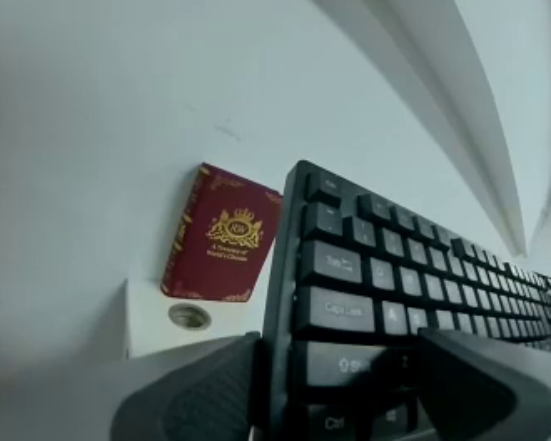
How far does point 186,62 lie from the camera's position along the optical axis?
33.6cm

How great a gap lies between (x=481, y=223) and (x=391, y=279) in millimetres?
1490

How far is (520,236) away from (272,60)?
2479mm

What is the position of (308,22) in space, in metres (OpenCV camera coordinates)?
(0.041, -0.354, 0.378)

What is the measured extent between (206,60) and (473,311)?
43.7cm

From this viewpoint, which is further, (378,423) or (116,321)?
(116,321)

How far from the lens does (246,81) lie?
38.4 cm

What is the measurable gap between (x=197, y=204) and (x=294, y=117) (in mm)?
231

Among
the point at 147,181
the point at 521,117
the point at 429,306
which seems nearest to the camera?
the point at 429,306

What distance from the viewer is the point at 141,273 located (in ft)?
1.380

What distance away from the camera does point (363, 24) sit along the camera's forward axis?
0.416 metres

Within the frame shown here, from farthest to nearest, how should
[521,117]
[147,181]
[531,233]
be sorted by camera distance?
[531,233], [521,117], [147,181]

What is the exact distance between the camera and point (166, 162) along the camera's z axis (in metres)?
0.382

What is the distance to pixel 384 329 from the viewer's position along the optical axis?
99 millimetres

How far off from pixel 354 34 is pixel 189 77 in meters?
0.337

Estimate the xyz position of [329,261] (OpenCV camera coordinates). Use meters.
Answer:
(0.023, 0.018, 0.105)

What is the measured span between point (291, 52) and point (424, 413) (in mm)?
494

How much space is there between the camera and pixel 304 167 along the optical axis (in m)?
0.127

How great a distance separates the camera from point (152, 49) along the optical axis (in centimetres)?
30.9

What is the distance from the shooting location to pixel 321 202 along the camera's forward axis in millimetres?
121

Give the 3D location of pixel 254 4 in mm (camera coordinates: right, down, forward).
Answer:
(-51, -341, 332)

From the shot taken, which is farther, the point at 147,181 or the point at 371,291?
the point at 147,181
